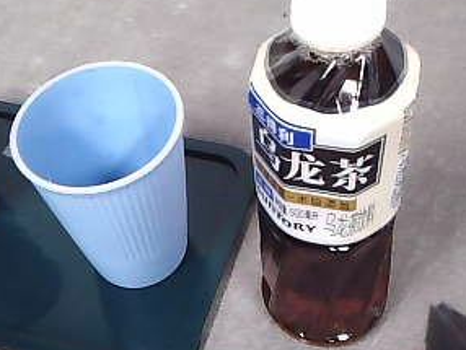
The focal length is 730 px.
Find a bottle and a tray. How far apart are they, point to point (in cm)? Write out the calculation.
Bottle: at (334, 80), depth ≈ 24.5 cm
Tray: at (8, 287), depth ≈ 41.5 cm
Difference across the image ≈ 17.8 cm
Depth difference = 41.5 - 24.5 = 17.0 cm
Total distance = √(difference across the image² + depth difference²) = √(17.8² + 17.0²) = 24.6 cm
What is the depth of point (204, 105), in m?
0.49
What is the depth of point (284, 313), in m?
0.37
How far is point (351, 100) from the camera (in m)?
0.24
